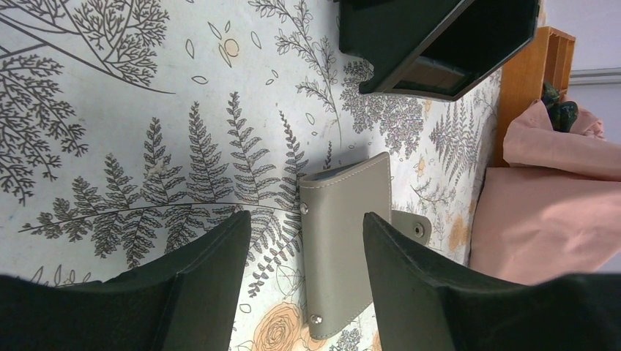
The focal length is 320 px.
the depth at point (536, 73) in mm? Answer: 404
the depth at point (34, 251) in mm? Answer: 100
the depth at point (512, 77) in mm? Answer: 425
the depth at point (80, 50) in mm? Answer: 100
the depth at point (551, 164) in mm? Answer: 364
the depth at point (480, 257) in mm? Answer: 428
